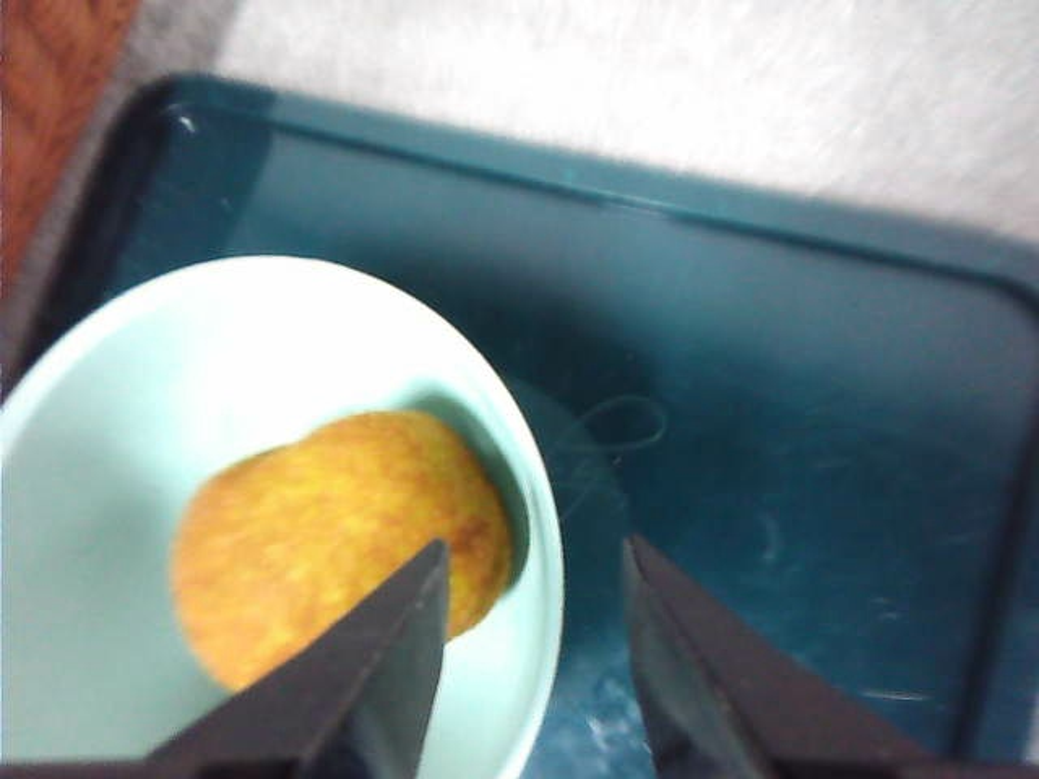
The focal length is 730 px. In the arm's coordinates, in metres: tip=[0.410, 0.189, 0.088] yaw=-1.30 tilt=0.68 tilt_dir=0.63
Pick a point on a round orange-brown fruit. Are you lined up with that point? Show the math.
Round orange-brown fruit: pixel (333, 544)
Going straight down, the gripper lands at: (538, 563)
Offset right in the picture ≈ -0.041 m
Offset up in the picture ≈ 0.003 m
Picture right, in the arm's axes = (cos(yaw), sin(yaw)) = (cos(-1.30), sin(-1.30)) = (0.267, -0.964)
Picture up, in the arm's axes = (-sin(yaw), cos(yaw)) = (0.964, 0.267)
Move = offset right * picture right + offset up * picture up = -0.041 * (0.267, -0.964) + 0.003 * (0.964, 0.267) = (-0.008, 0.040) m
Target = tip + move = (0.410, 0.189) + (-0.008, 0.040) = (0.402, 0.229) m
Length of the move = sqrt((-0.008)^2 + 0.040^2) = 0.041 m
Lined up (within 0.02 m)? 0.041 >= 0.02, so no
